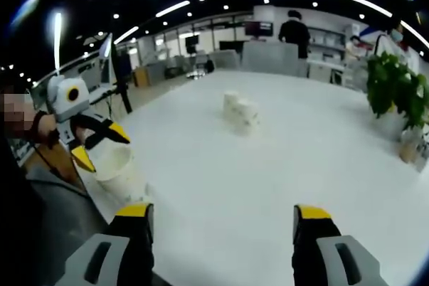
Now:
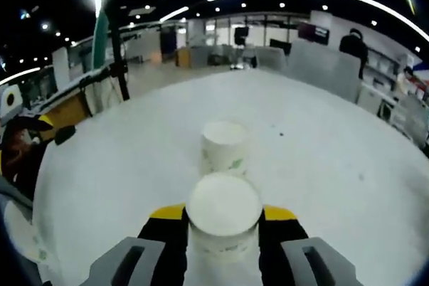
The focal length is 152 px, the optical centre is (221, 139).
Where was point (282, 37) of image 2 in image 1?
[229, 37]
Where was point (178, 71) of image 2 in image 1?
[140, 90]
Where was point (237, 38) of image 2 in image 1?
[189, 47]
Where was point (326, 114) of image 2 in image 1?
[277, 87]
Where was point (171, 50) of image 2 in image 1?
[127, 73]
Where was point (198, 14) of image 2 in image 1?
[147, 31]
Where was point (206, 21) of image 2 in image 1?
[155, 37]
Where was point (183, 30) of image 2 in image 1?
[134, 50]
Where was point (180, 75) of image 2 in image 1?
[142, 94]
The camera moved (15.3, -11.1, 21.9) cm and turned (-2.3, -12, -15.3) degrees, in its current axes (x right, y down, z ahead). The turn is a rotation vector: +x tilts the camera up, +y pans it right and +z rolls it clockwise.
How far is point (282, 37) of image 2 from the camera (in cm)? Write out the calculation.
Same point in image 1: (229, 37)
Lens distortion: too large to triangulate
Estimated depth ≈ 382.9 cm
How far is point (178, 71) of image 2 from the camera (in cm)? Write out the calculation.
Same point in image 1: (140, 90)
Lens distortion: too large to triangulate
Estimated depth ≈ 428.3 cm
